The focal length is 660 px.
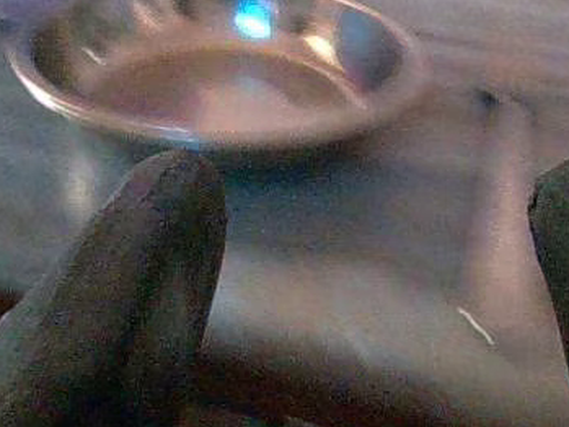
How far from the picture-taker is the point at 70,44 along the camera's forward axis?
0.777ft

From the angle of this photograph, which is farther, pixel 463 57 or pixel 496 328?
pixel 463 57

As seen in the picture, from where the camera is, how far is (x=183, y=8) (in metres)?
0.270

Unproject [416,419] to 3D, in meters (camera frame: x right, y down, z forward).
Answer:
(0.031, 0.047, 0.155)

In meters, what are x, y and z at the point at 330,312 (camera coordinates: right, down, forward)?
(0.011, 0.024, 0.163)

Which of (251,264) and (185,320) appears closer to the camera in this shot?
(185,320)

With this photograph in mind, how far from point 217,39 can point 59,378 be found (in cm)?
22.4

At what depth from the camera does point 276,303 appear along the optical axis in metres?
0.165

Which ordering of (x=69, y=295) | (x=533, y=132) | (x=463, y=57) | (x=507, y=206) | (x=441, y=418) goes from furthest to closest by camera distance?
(x=463, y=57)
(x=533, y=132)
(x=507, y=206)
(x=441, y=418)
(x=69, y=295)

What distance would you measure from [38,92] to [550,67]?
0.224 metres

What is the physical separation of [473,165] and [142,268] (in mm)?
168

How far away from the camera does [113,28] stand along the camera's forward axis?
25.4cm

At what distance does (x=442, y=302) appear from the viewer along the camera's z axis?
16.8 cm

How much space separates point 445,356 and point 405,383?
0.012 meters

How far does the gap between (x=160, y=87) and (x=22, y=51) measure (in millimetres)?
49

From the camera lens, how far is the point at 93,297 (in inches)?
2.63

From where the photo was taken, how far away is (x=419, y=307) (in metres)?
0.166

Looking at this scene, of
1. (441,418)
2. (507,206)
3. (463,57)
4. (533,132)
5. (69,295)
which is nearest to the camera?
(69,295)

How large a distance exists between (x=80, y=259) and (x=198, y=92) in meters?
0.172

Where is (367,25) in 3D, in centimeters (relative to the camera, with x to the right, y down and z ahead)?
(3.3, -7.6, 25.6)

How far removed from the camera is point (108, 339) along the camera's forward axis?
64 mm

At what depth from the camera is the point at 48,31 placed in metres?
0.229

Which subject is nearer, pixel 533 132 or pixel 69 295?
pixel 69 295
